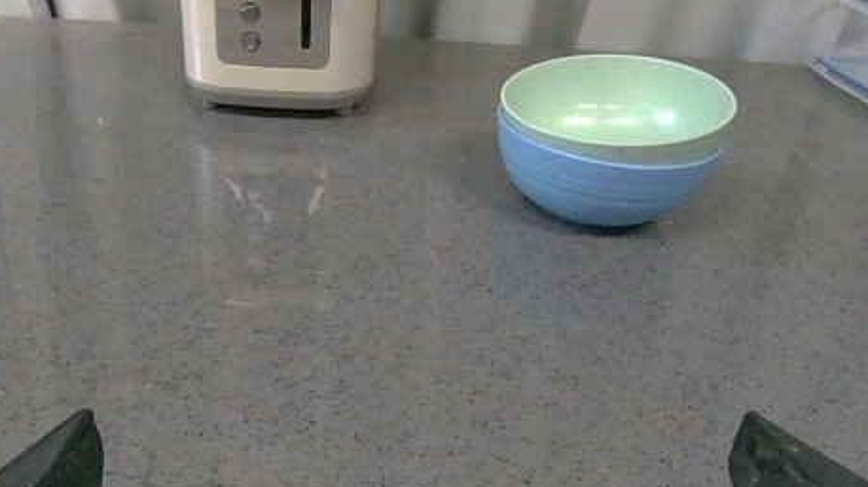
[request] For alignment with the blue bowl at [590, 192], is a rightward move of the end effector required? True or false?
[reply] true
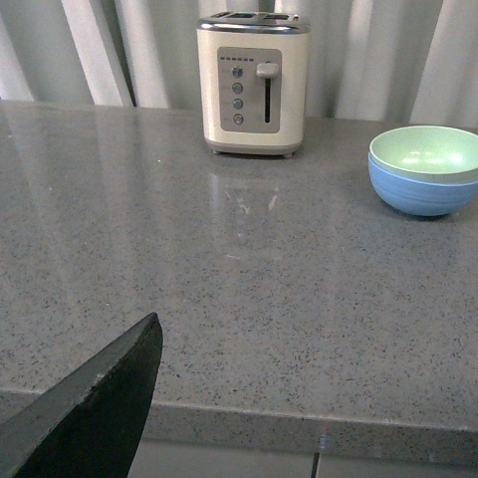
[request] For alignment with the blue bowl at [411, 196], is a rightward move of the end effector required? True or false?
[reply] true
